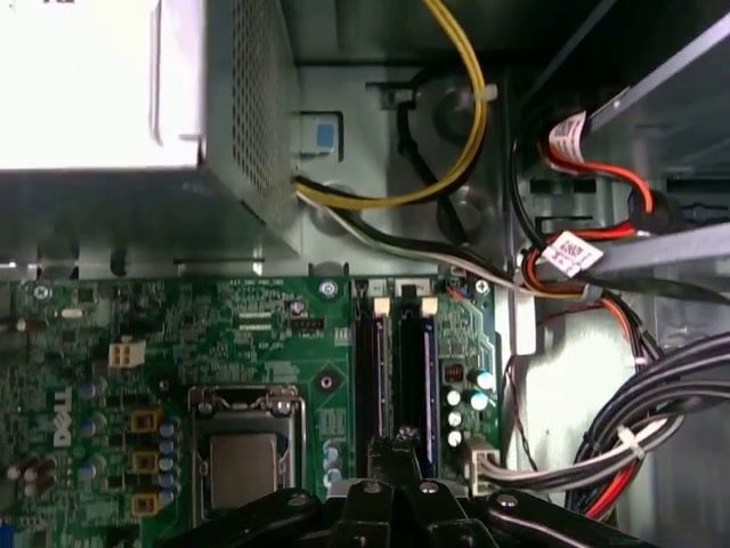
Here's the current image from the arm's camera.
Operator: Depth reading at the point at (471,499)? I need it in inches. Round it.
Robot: 4
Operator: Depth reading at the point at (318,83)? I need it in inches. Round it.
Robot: 9
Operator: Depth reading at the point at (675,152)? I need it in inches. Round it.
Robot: 7
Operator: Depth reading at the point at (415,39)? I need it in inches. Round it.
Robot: 8
